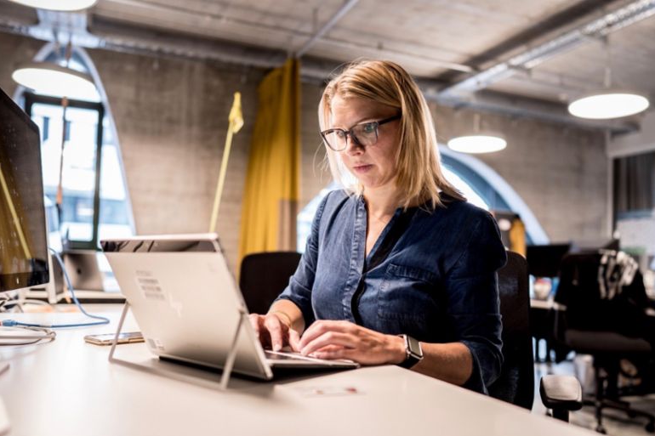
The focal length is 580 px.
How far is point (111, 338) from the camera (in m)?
1.221
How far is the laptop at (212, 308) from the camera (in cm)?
85.1
